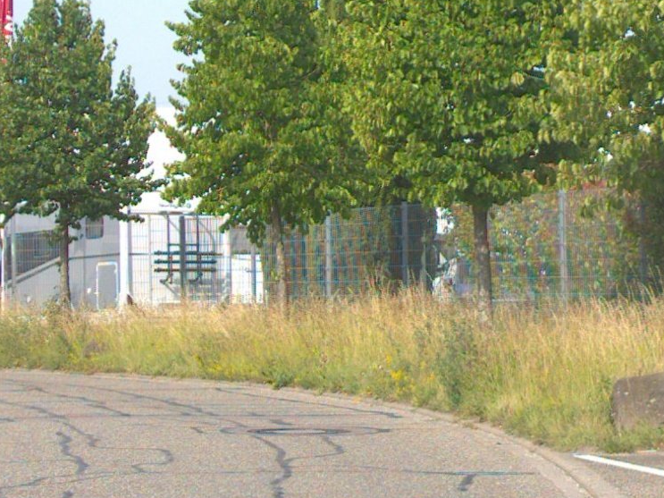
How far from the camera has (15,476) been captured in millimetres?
20346

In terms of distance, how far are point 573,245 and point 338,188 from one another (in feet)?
10.9

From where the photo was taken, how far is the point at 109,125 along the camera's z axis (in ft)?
149

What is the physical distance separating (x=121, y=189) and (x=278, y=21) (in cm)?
759

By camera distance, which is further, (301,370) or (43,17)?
(43,17)

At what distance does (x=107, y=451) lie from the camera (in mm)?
22758

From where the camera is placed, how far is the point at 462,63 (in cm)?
2975

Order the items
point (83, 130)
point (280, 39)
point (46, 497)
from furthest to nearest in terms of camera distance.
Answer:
point (83, 130) → point (280, 39) → point (46, 497)

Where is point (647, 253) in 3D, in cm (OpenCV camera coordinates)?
(372, 5, 3611)

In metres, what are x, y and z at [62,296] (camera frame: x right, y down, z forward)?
(-4.17, 0.73, 47.33)

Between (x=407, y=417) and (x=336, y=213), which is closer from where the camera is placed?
(x=407, y=417)

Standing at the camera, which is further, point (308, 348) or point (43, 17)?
point (43, 17)

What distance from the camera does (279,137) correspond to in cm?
3743

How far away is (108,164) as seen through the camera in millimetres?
44405

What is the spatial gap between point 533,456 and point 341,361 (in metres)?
11.8

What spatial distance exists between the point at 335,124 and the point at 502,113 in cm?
859

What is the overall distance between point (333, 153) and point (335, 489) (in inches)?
732

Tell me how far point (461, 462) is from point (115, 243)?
32.4 metres

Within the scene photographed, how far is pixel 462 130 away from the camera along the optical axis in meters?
29.6

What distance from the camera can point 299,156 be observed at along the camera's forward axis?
37.6 metres

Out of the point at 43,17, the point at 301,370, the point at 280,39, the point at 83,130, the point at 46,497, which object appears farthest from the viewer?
the point at 43,17

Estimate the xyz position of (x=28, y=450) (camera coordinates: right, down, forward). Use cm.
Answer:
(-228, 150, 2295)

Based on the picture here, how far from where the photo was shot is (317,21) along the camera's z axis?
38.5 metres
